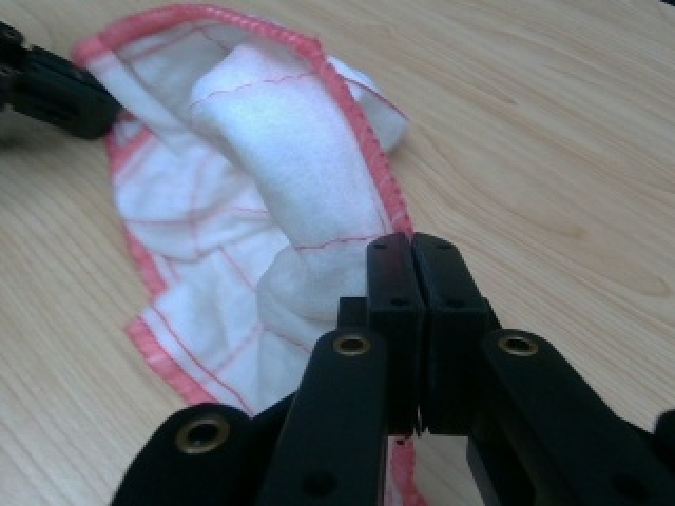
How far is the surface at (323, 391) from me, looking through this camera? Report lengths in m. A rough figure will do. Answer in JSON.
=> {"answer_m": 0.06}
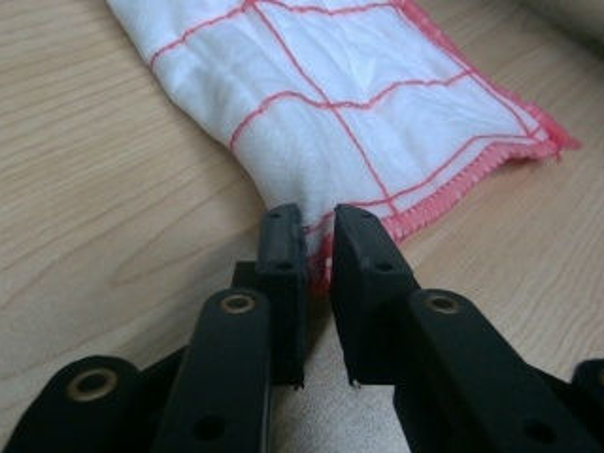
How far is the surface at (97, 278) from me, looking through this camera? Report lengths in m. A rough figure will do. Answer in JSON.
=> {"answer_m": 0.10}
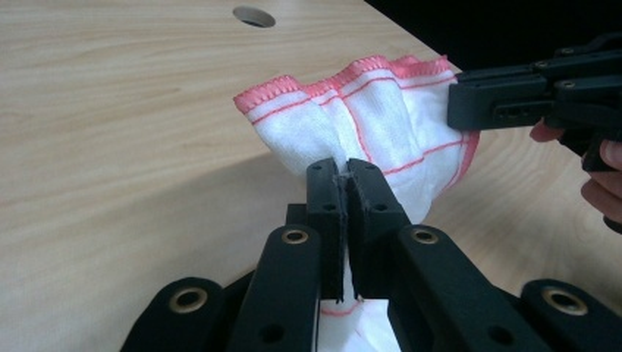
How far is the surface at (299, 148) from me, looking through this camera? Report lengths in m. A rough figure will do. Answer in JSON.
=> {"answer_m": 0.11}
